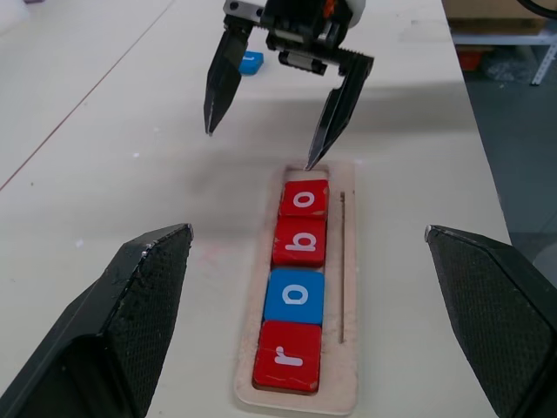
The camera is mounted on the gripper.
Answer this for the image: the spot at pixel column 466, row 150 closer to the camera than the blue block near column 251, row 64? Yes.
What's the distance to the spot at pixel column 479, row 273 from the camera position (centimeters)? 7.8 centimeters.
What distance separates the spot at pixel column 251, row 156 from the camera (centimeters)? 27.5 centimeters.
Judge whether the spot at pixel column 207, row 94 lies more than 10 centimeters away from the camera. Yes.
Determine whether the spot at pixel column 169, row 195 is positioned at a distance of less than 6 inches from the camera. No.
